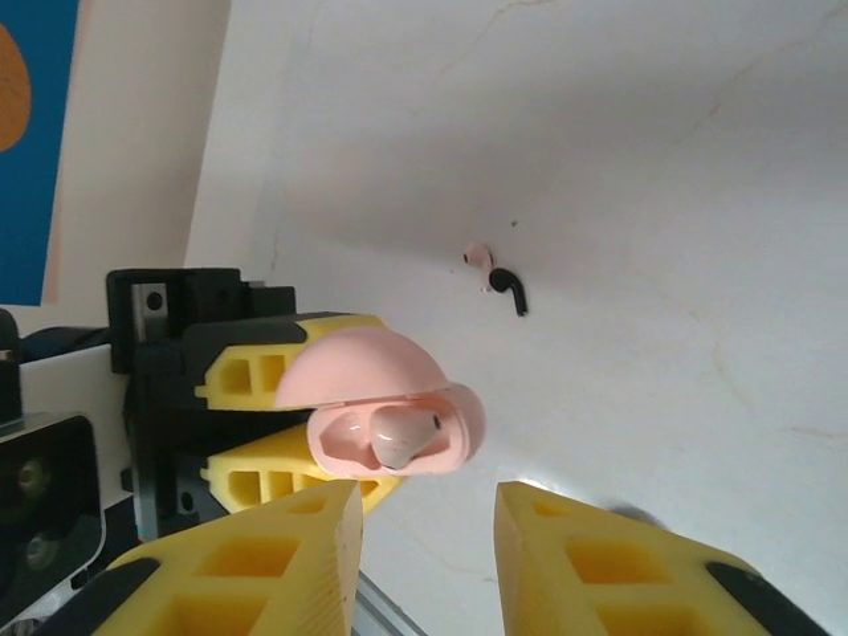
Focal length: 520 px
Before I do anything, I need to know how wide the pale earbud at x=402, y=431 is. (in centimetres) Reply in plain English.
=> For the pale earbud at x=402, y=431, the width is 1.5cm.
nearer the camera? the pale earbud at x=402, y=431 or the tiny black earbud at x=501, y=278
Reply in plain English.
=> When the pale earbud at x=402, y=431 and the tiny black earbud at x=501, y=278 are compared by distance to the camera, the closer is the pale earbud.
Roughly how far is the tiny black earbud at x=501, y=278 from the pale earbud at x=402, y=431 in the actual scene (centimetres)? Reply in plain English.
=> Measured in 3D, the distance from the tiny black earbud at x=501, y=278 to the pale earbud at x=402, y=431 is 20.6cm.
